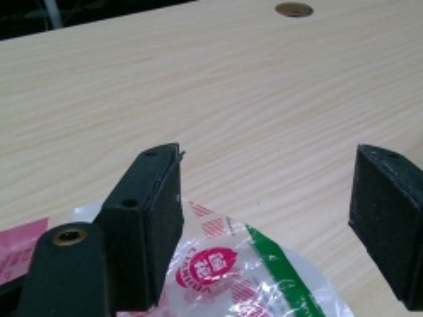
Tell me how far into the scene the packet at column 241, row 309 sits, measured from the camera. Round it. 6 inches
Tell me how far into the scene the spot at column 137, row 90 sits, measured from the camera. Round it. 14 inches
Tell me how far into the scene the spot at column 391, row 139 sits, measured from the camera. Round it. 12 inches
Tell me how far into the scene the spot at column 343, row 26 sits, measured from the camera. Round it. 18 inches
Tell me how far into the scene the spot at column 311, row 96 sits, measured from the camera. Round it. 13 inches
